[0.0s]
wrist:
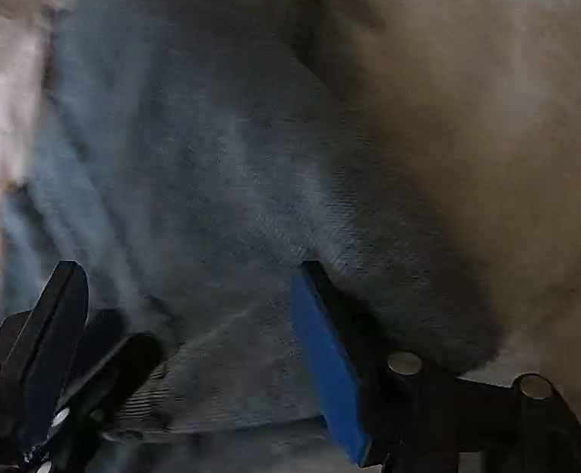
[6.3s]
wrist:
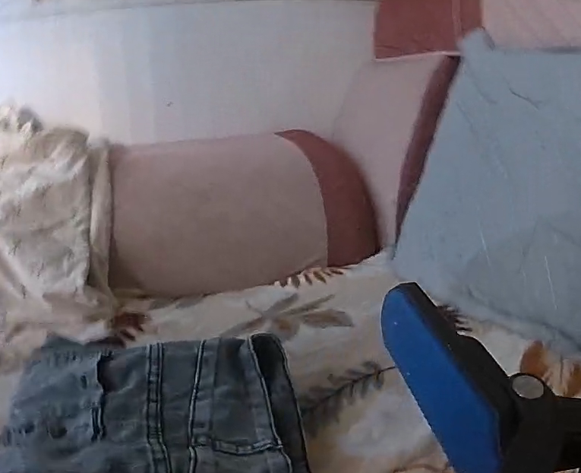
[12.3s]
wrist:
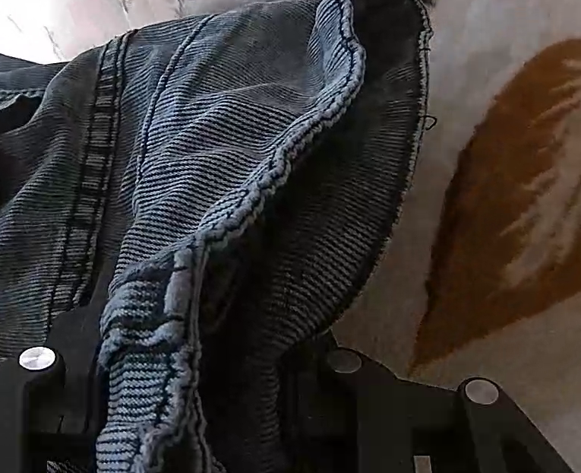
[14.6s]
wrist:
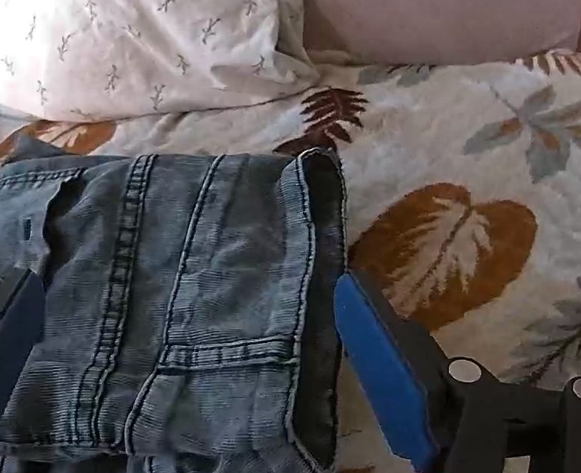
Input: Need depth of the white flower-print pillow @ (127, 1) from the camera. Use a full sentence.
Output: From where the picture was taken, the white flower-print pillow @ (127, 1) is about 361 millimeters away.
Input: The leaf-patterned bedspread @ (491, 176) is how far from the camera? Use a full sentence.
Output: From the viewpoint of this photo, the leaf-patterned bedspread @ (491, 176) is 338 millimeters away.
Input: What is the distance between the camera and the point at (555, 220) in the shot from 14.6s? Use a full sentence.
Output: The image puts the point at (555, 220) in the shot from 14.6s at a depth of 299 millimeters.
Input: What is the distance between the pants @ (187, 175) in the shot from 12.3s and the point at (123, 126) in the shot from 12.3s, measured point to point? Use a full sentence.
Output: As the crow flies, the pants @ (187, 175) in the shot from 12.3s to the point at (123, 126) in the shot from 12.3s is 49 millimeters.
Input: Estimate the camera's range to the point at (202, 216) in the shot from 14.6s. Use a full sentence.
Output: The point at (202, 216) in the shot from 14.6s is at a depth of 236 millimeters.
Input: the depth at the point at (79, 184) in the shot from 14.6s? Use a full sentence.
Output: The distance from the camera to the point at (79, 184) in the shot from 14.6s comes out to 241 millimeters.
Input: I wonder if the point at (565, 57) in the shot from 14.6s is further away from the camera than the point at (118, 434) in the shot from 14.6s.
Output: Yes.
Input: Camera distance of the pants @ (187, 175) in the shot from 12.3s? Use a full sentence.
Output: The pants @ (187, 175) in the shot from 12.3s lies at roughly 108 millimeters from the camera.
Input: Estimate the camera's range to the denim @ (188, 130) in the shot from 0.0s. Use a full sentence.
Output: The denim @ (188, 130) in the shot from 0.0s sits 143 millimeters from the camera.
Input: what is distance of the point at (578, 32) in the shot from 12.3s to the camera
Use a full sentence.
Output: The camera sees the point at (578, 32) in the shot from 12.3s at a depth of 190 millimeters.
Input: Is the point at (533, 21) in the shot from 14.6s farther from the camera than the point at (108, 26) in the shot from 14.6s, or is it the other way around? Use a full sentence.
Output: Between the point at (533, 21) in the shot from 14.6s and the point at (108, 26) in the shot from 14.6s, the one lying at greater depth is the point at (533, 21) in the shot from 14.6s.
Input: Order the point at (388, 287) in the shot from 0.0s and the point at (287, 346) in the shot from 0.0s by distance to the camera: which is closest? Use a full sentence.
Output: When the point at (388, 287) in the shot from 0.0s and the point at (287, 346) in the shot from 0.0s are compared by distance to the camera, the closer is the point at (388, 287) in the shot from 0.0s.
